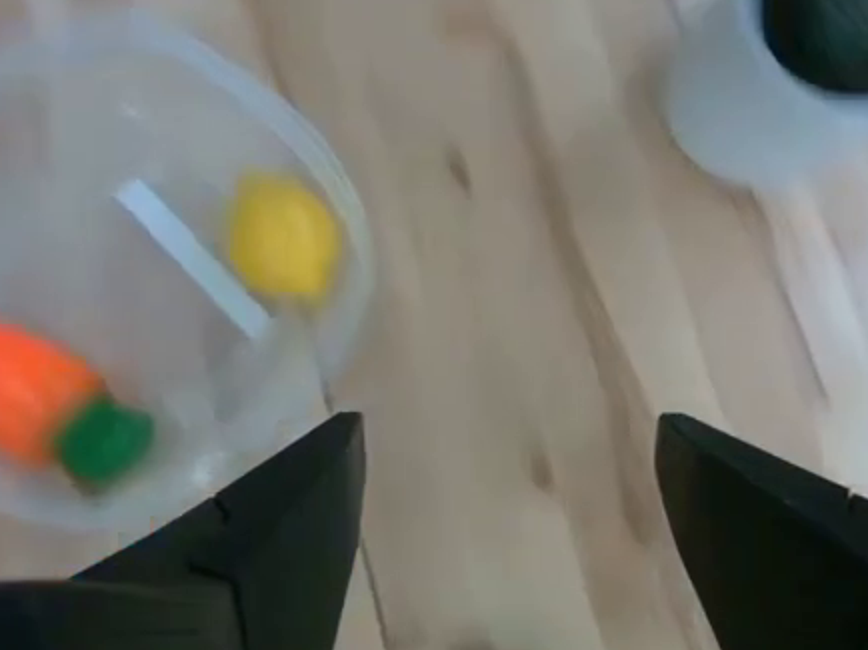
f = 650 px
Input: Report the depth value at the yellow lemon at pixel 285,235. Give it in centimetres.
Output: Roughly 24.4 centimetres
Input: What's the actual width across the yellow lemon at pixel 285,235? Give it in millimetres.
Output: Roughly 47 millimetres
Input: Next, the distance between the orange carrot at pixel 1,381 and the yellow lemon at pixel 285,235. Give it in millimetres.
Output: Roughly 108 millimetres
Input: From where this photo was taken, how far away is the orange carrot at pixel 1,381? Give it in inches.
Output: Roughly 8.6 inches
